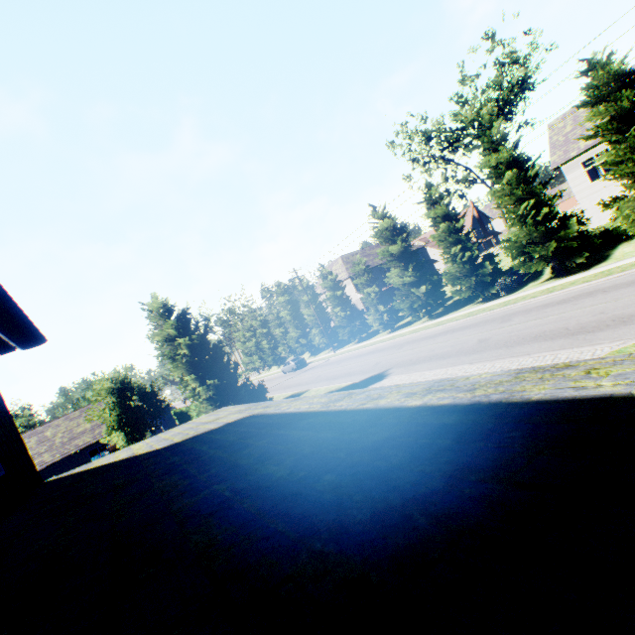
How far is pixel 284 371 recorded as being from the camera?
4400 centimetres

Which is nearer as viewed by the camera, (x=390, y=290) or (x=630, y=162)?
(x=630, y=162)

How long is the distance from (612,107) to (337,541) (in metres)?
24.3

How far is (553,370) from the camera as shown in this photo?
3.08 meters

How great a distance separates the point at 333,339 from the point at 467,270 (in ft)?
73.1

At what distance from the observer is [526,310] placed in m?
17.7

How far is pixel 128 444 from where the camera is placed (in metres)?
21.5

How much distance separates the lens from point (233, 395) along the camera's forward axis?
1903 centimetres

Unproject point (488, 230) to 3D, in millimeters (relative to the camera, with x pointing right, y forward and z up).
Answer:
(39149, 72625, 19858)

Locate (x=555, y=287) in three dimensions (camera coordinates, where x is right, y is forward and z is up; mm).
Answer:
(14302, 19109, 1821)

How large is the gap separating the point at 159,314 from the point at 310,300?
25.7m

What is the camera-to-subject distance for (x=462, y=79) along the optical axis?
109 feet

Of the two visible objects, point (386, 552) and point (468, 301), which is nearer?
point (386, 552)

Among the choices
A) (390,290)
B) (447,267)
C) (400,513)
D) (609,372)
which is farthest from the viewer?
(390,290)

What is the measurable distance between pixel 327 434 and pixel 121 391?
902 inches

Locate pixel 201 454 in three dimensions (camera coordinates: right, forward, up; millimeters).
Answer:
(-1526, 4191, -1814)

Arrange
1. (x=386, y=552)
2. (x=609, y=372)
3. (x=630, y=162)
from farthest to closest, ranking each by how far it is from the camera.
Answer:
(x=630, y=162), (x=609, y=372), (x=386, y=552)

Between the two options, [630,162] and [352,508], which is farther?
[630,162]

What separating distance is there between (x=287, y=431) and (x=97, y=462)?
18.1ft

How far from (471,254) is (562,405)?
2557 cm

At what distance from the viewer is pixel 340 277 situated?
4847 centimetres

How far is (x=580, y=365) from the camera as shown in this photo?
2955 millimetres

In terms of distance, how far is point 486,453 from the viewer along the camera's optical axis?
1729 millimetres
